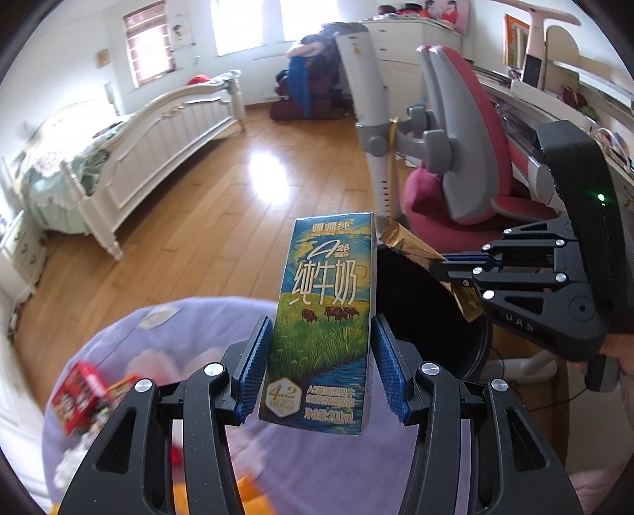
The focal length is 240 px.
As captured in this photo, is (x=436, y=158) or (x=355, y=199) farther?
(x=355, y=199)

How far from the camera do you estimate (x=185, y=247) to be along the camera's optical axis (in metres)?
1.114

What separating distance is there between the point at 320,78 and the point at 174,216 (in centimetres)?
189.6

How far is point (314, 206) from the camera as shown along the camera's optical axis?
4.065ft

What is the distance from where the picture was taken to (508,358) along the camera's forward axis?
63.8 centimetres

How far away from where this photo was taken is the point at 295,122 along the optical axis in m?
2.255

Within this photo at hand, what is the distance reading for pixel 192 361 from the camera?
0.633 ft

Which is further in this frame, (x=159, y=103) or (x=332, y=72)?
(x=332, y=72)

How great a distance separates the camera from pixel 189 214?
130.1 cm

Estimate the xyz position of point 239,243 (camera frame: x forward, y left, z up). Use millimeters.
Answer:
(1096, 366, 98)

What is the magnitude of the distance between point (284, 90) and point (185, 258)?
2.053 meters

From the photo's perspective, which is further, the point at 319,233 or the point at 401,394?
the point at 319,233

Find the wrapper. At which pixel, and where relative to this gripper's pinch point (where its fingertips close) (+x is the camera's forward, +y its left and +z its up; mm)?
[412, 246], offset (62, -78, 50)

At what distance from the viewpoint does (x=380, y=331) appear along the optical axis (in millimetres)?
101

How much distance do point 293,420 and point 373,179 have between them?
63.8 cm

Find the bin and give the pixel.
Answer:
[419, 313]

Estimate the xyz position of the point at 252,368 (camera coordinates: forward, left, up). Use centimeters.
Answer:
(8.5, 2.5, -3.9)

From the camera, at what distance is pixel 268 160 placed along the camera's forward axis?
1.665 meters

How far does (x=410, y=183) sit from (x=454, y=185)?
0.189 meters
